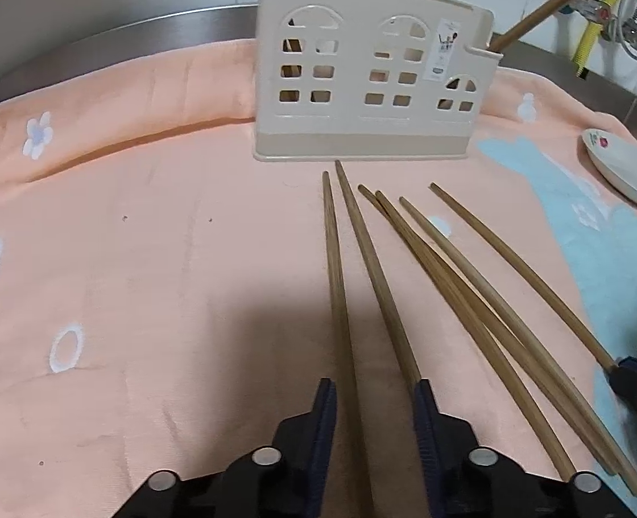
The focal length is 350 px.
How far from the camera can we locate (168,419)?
12.7 centimetres

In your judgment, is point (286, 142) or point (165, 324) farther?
point (286, 142)

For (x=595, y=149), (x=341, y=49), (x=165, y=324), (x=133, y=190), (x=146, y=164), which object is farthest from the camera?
(x=595, y=149)

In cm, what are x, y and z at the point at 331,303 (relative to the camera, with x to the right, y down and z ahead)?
(0.6, 2.2, 17.3)

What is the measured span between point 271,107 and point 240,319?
156 mm

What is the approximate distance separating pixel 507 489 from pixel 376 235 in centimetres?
16.8

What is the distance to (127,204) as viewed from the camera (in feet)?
0.736

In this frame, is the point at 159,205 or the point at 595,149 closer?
the point at 159,205

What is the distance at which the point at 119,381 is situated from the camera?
0.449 ft

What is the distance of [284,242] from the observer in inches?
7.95

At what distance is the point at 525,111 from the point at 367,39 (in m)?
0.293

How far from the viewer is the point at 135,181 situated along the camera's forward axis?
0.244m

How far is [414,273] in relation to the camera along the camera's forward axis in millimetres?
190

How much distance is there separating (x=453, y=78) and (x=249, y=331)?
23.2 centimetres

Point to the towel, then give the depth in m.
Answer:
(144, 287), 0.175 m

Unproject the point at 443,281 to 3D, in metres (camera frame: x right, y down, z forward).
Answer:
(0.069, 0.012, 0.184)

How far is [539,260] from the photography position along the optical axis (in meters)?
0.207

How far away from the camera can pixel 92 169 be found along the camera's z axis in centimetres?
26.0
